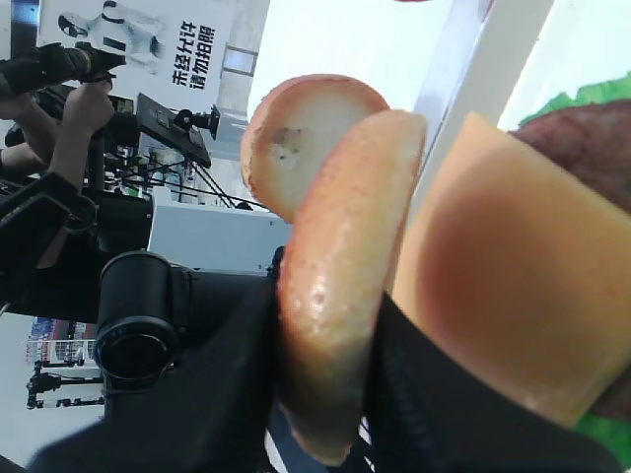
From where the camera stands, is the white poster located at <148, 39> or the surface at <104, 208> closer? surface at <104, 208>
Estimate the camera's range to the surface at <325, 111>. Report lengths in centimetres. Digits only. 27.1
Quick one: the surface at <474, 128> or the surface at <161, 311>, which is farther out from the camera? surface at <161, 311>
